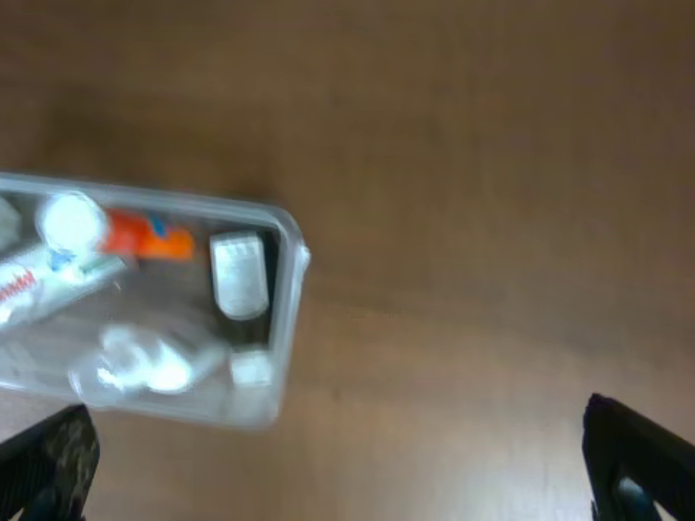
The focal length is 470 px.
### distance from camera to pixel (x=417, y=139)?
Approx. 36.8 cm

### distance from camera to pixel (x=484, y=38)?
Approx. 36.7 cm

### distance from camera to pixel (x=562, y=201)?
Approx. 36.3 cm

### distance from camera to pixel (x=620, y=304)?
Approx. 36.1 cm

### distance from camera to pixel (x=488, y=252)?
Approx. 36.5 cm

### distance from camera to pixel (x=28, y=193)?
Approx. 37.8 cm

